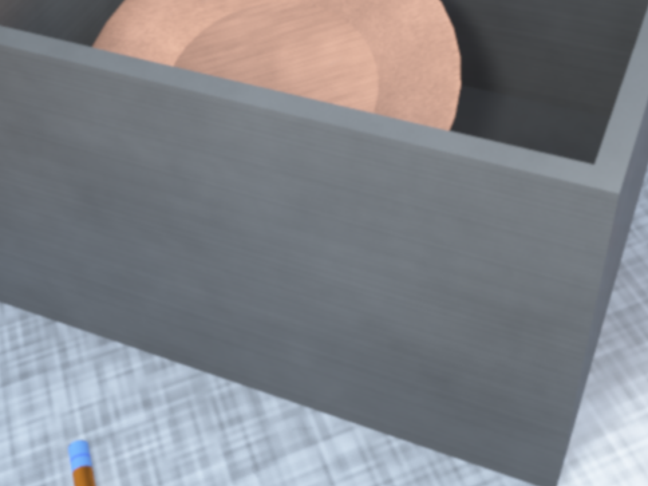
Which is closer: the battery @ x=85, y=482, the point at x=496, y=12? the battery @ x=85, y=482
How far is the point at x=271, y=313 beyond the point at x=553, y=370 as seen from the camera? 0.065 metres
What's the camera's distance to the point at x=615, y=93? 0.620 metres
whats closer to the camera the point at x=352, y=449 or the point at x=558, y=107 the point at x=352, y=449
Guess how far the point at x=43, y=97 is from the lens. 0.398 metres
